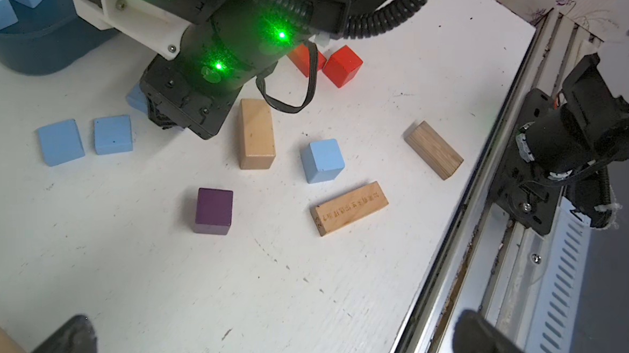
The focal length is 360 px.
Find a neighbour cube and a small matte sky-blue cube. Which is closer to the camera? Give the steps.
Neighbour cube: at (213, 221), depth ≈ 29.6 cm
Small matte sky-blue cube: at (320, 156), depth ≈ 34.7 cm
Depths: 29.6 < 34.7
Closer to the camera: neighbour cube
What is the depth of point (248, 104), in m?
0.356
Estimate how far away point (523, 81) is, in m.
0.512
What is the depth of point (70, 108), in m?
0.343
